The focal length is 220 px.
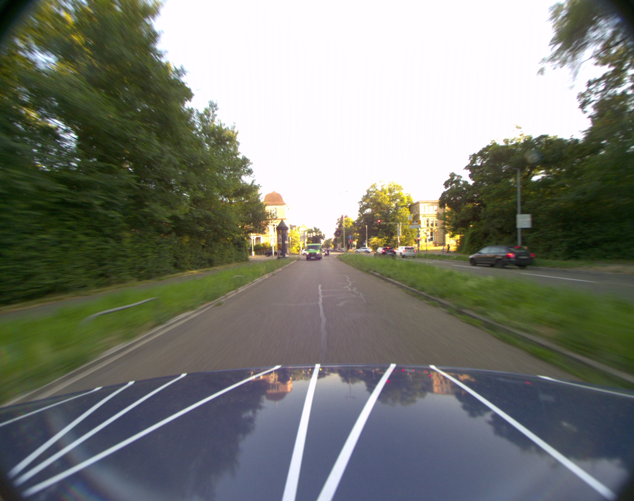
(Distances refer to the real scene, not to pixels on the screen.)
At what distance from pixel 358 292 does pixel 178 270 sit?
38.7ft

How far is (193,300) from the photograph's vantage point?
6.14 metres

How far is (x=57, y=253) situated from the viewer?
693cm

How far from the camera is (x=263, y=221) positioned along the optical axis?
2755cm

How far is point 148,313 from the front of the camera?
15.5 ft

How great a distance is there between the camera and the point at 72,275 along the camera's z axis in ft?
24.5

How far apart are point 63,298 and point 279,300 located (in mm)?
6967

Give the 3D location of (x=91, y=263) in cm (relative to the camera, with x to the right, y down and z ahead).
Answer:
(-833, 37, 818)

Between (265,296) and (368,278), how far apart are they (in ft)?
20.4

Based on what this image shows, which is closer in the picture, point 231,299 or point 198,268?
point 231,299

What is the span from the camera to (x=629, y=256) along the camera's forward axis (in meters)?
14.0

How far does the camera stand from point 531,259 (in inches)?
520

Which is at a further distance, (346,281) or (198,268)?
(198,268)

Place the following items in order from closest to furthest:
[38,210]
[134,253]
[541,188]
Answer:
[38,210]
[134,253]
[541,188]

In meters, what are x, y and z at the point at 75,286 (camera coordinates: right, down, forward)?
(-8.06, 1.10, 7.39)

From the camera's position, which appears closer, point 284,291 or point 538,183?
point 284,291

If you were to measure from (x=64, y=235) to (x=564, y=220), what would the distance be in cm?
2874

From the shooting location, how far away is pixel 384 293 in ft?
26.4

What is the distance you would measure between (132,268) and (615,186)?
2710cm

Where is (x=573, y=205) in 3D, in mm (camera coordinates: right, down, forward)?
(17326, -3200, 15130)

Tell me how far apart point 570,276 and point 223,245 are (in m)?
23.8

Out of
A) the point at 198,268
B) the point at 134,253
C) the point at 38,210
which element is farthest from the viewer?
the point at 198,268

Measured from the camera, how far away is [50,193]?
6.51 meters
